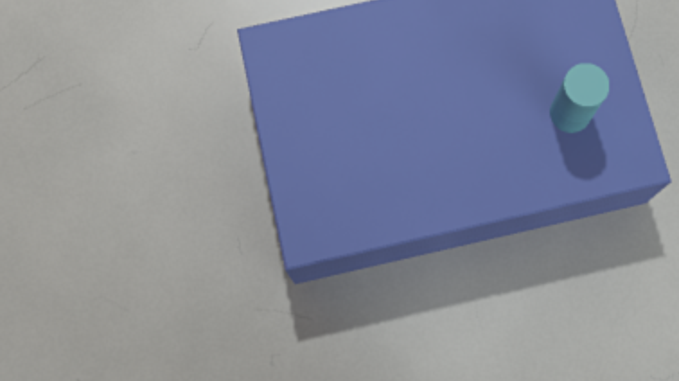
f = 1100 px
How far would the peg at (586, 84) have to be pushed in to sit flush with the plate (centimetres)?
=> 2.2 cm
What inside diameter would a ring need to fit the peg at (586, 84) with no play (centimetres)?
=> 0.9 cm
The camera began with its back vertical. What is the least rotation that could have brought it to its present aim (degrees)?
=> 78 deg
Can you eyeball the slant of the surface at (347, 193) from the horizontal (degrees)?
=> 0 deg
